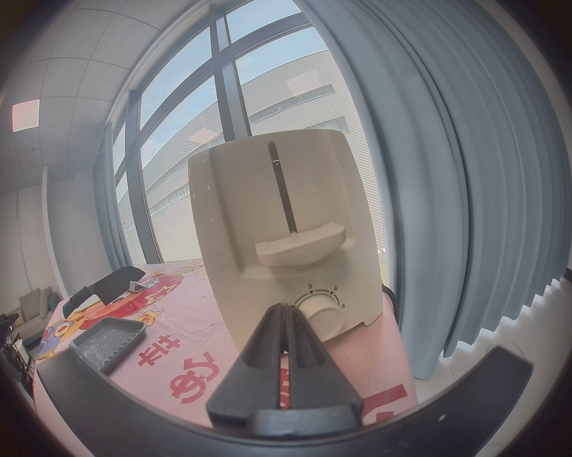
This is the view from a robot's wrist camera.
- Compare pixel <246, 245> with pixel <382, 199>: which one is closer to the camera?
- The closer one is pixel <246, 245>.
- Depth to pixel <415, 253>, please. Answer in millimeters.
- I'd say 406 mm.
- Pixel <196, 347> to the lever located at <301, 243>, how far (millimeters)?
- roughly 157 mm
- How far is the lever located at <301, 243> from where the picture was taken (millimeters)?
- That's 81 mm.
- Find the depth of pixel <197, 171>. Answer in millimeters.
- I'd estimate 83 mm.
